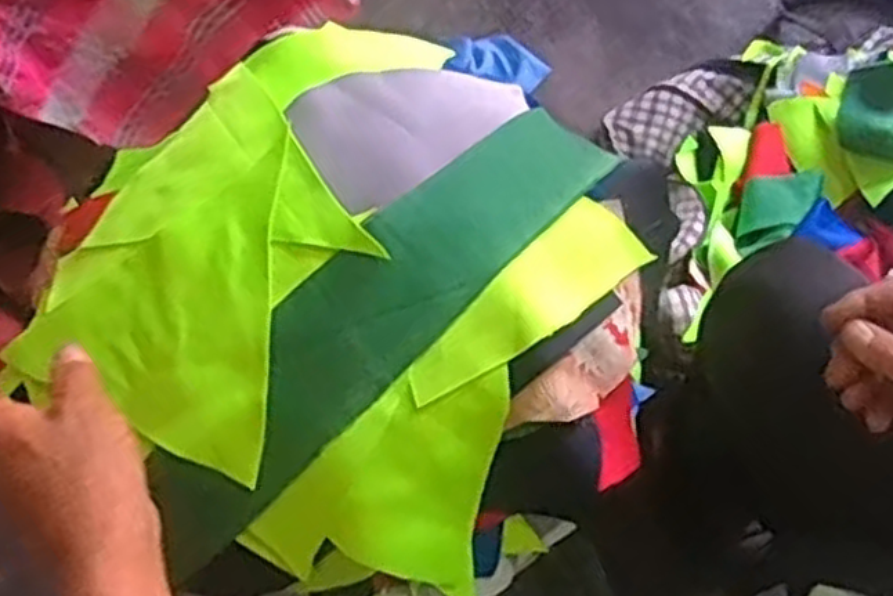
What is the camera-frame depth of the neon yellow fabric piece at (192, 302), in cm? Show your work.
Edges: (240, 69), (251, 485)
True size across the view: about 23.6 cm
Apparent size = sqrt((251 - 240)^2 + (485 - 69)^2) = 416 px
Focal length: about 950 px
Distance from the camera = focal length * true size / apparent size = 950 * 23.6 / 416 = 53.9 cm
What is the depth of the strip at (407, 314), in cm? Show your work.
Edges: (163, 524), (561, 126)
True size across the view: about 31.2 cm
Apparent size = sqrt((561 - 163)^2 + (524 - 126)^2) = 563 px
Distance from the camera = focal length * true size / apparent size = 950 * 31.2 / 563 = 52.6 cm
